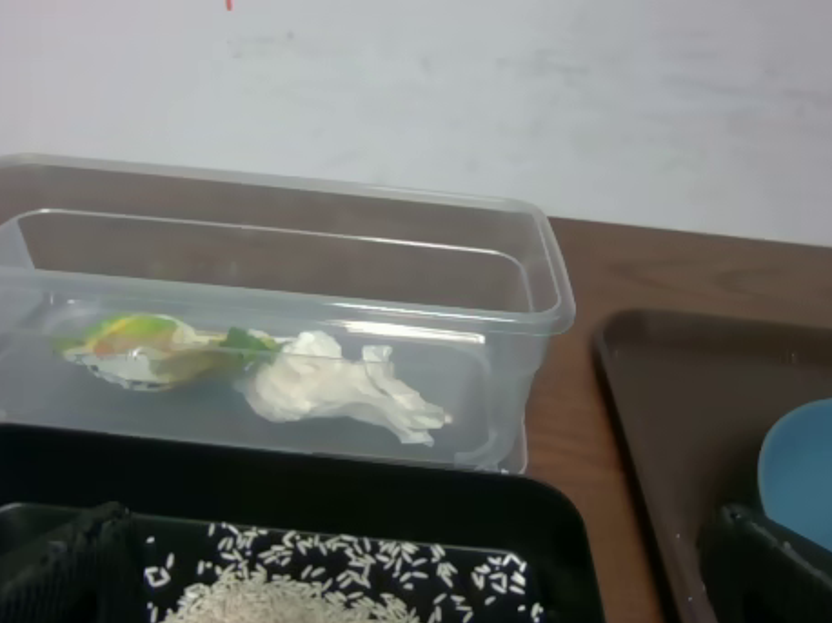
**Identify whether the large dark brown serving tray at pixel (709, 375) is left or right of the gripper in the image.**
right

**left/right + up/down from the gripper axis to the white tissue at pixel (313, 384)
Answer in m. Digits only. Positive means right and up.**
[-0.051, -0.077]

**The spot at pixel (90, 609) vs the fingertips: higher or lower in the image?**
lower

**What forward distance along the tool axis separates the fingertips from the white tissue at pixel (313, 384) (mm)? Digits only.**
172

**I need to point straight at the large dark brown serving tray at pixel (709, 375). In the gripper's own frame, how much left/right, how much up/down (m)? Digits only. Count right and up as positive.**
[0.190, -0.127]

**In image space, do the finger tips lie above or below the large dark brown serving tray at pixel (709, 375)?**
below

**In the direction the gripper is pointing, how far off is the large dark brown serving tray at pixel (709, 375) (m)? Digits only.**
0.264

